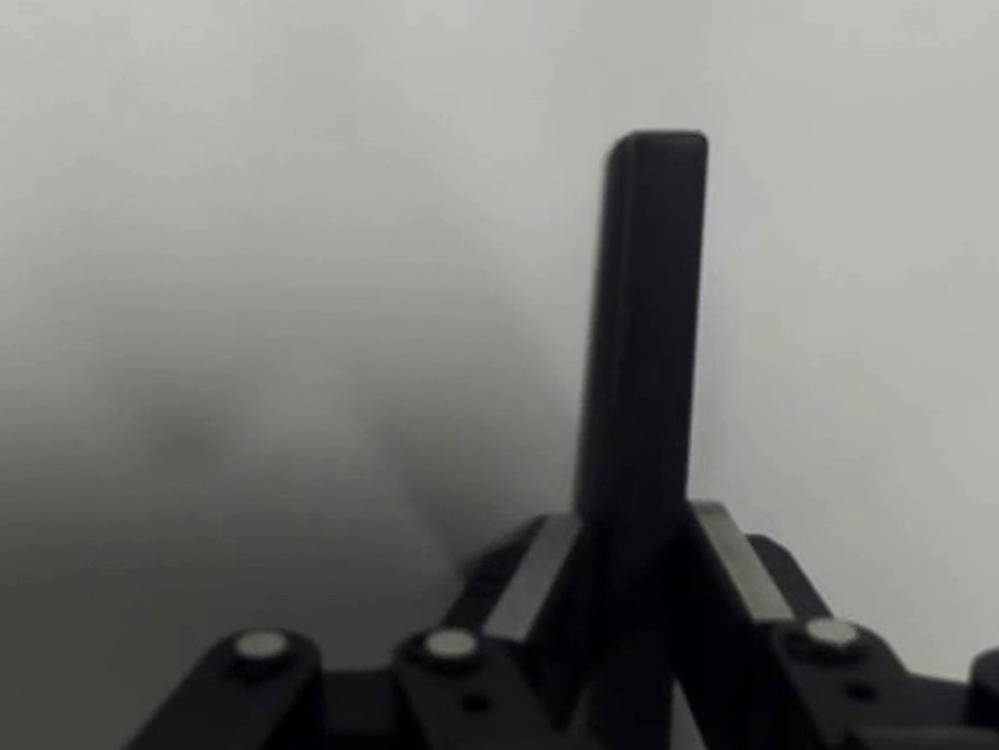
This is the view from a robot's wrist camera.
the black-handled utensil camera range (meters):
0.163
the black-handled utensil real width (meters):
0.014
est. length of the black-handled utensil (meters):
0.058
